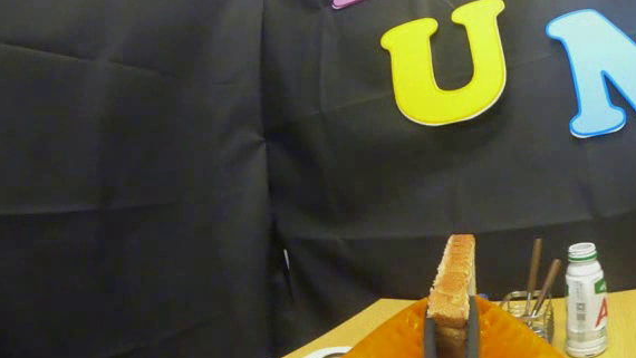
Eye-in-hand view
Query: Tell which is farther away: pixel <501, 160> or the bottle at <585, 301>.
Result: Pixel <501, 160>.
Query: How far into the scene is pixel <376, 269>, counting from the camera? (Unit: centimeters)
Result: 84.8 centimeters.
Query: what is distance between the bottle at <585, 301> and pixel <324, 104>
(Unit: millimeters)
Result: 757 millimeters.
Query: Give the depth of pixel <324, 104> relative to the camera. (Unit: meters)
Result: 0.898 meters.
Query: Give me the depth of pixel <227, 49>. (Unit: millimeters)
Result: 932 millimeters.
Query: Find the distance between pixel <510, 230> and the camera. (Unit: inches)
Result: 24.6 inches.
